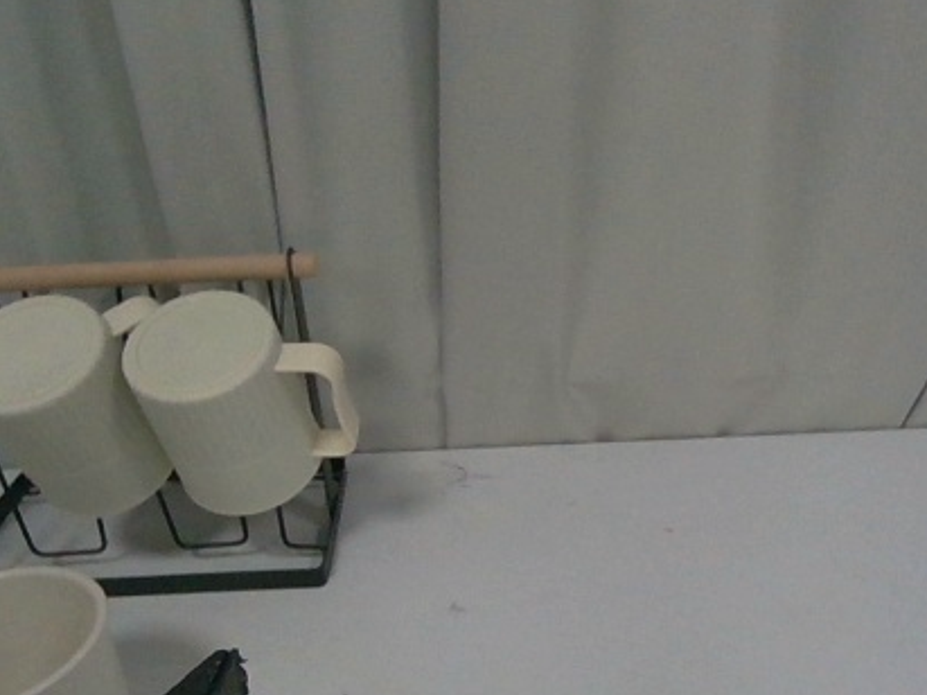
**Question:** Not the length, the width: how wide is the cup at (213, 373)?
**Answer:** Approximately 0.096 m

**Question:** So how far away from us is the cup at (213, 373) in this picture?
**Answer:** Approximately 0.424 m

